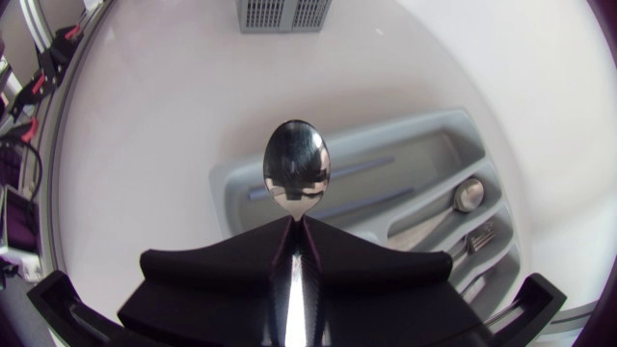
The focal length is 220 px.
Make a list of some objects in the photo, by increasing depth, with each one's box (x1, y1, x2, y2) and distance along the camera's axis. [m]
1. silver metal fork: [448, 222, 495, 271]; 0.225 m
2. gray cutlery tray: [210, 109, 520, 317]; 0.248 m
3. gray plastic basket: [236, 0, 332, 33]; 0.280 m

